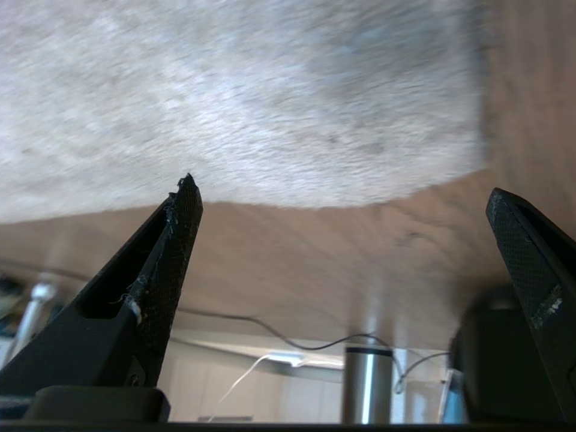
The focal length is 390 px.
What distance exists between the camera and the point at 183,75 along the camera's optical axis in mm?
217

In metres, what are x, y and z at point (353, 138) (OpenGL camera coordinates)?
(0.040, 0.047, -0.235)

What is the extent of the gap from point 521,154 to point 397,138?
9.8 cm

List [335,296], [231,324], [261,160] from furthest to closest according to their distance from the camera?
[231,324] > [335,296] > [261,160]

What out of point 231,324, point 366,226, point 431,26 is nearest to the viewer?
point 431,26

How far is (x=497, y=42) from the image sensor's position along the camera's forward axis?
0.179 m

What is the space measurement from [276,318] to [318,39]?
911 millimetres

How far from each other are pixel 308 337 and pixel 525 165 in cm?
110.6

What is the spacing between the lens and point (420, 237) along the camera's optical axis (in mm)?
410

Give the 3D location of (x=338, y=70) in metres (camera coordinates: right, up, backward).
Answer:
(0.025, 0.072, -0.192)

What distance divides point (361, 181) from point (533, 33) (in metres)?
0.134

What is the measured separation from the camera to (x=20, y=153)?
343mm

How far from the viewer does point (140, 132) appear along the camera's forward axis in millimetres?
279

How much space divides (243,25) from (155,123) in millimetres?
113

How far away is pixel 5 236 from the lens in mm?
680

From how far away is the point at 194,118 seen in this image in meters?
0.250

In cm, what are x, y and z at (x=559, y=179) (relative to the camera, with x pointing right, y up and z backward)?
(20.2, 2.7, -27.4)

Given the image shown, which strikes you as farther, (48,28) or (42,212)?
(42,212)

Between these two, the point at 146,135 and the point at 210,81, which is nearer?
the point at 210,81

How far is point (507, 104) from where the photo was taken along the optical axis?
215mm

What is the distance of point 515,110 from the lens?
0.218m

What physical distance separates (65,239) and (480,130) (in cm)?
63.9

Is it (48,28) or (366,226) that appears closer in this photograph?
(48,28)
